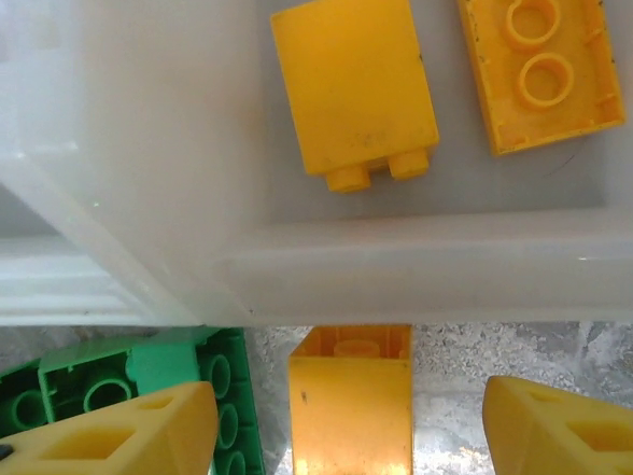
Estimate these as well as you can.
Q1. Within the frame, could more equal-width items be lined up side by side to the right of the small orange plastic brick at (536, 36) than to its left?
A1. No

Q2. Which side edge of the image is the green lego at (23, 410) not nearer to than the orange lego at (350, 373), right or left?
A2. Right

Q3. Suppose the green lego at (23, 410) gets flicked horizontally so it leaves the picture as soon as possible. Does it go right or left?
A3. Left

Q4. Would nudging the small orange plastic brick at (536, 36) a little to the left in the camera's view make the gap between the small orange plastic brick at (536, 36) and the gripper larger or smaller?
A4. Smaller

